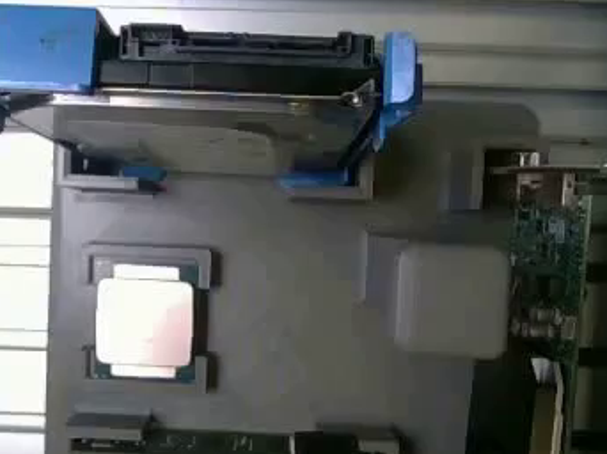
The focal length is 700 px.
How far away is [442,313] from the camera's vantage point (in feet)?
0.59

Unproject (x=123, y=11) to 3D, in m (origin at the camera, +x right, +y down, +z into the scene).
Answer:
(-0.083, -0.099, 0.320)

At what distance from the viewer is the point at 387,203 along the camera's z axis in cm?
31.6

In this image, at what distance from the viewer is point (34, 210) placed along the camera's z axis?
0.32 meters

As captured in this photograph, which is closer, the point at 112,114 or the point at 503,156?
the point at 112,114

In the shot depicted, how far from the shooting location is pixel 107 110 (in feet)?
0.58

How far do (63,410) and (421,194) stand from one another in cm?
19.0

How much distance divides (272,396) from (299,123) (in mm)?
166

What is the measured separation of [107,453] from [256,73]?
19.0 centimetres

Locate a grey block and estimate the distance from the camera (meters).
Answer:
[451, 291], 0.179 meters

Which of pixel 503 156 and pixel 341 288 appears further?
pixel 341 288

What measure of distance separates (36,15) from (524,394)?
0.661 ft

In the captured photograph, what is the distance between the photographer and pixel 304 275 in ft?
1.03

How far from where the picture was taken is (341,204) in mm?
315

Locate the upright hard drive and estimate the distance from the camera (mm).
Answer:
(194,112), 177 mm

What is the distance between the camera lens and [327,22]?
0.32 meters

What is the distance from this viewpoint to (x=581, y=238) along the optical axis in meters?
0.24

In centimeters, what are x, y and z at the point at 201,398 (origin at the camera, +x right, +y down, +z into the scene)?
(-4.7, 7.8, 31.3)

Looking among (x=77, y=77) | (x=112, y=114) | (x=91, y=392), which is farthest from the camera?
(x=91, y=392)

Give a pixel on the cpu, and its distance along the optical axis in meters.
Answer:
(146,321), 0.299 meters
